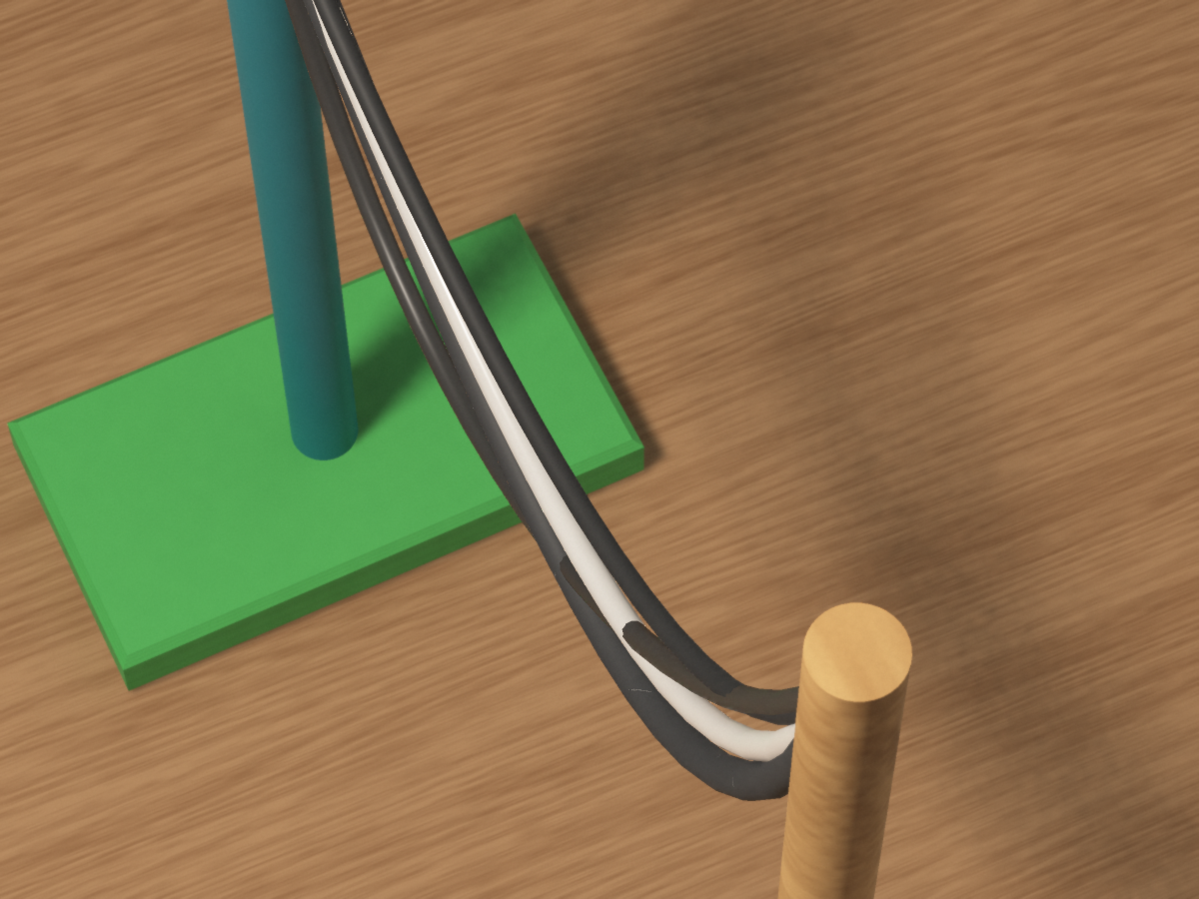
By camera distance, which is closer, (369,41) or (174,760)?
(174,760)

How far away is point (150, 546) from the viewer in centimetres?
88.9

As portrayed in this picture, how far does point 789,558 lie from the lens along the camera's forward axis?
0.90m

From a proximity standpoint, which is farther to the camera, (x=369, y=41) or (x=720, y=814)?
(x=369, y=41)

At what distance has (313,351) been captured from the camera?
85.5 cm

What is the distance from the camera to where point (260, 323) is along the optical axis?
3.001 ft

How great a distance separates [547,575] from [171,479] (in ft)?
0.28

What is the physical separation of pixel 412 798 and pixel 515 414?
21.7 centimetres

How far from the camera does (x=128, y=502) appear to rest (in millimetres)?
894

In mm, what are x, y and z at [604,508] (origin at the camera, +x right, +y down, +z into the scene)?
(1, 13, 910)

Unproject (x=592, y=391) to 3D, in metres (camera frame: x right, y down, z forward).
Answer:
(-0.002, -0.013, 0.907)

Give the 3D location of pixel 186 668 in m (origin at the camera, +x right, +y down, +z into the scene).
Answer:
(-0.091, 0.048, 0.892)

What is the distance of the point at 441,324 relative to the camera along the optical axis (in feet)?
2.31

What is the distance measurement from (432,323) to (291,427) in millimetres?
164

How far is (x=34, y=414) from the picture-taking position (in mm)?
905

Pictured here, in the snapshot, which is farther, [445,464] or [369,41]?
[369,41]

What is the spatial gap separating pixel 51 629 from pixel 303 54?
0.21 meters

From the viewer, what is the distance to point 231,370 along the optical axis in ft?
2.98

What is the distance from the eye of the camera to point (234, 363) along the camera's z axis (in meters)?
0.91

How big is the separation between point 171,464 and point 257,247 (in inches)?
2.68

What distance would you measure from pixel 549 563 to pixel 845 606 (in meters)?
0.17
